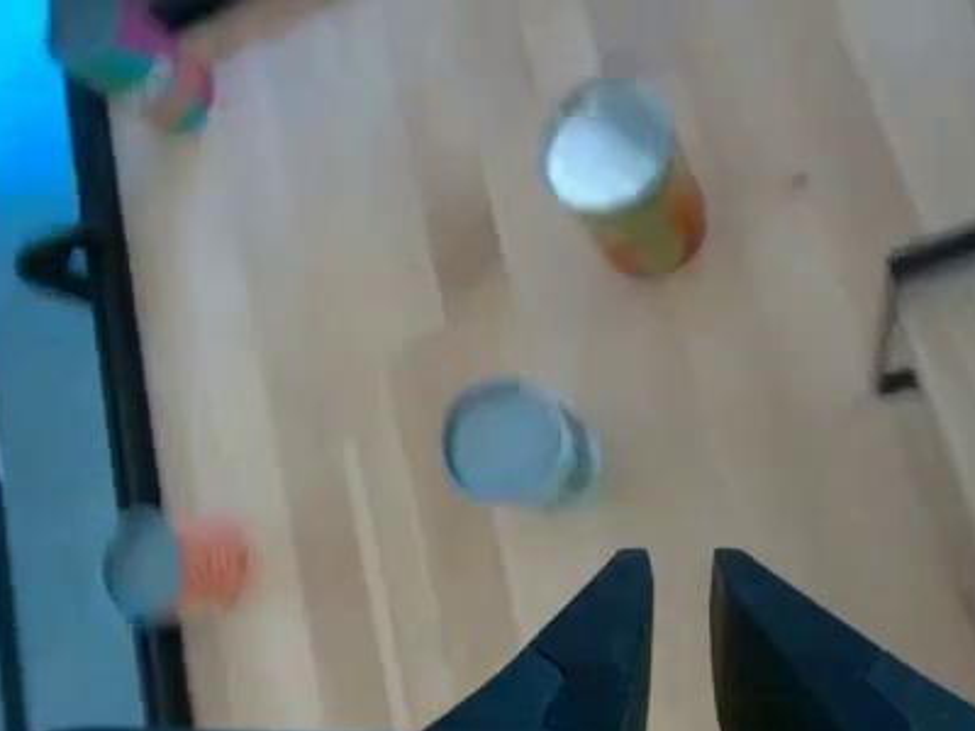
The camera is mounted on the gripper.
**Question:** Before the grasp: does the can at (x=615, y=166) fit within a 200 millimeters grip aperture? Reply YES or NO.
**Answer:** YES.

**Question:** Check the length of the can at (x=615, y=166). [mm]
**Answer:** Taking its longest dimension, the can at (x=615, y=166) measures about 112 millimeters.

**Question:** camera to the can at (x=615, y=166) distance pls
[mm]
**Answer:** The distance between the camera and the can at (x=615, y=166) comes out to 381 millimeters.

